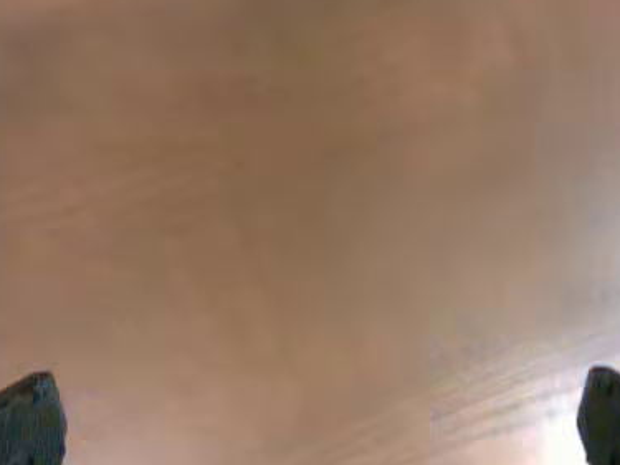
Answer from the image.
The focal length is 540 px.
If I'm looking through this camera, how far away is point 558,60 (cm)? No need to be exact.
29
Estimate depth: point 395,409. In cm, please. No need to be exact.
28
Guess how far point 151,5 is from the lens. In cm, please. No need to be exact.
28
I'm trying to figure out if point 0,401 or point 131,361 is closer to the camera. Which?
point 0,401
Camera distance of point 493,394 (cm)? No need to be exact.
28
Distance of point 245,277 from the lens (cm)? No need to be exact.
28
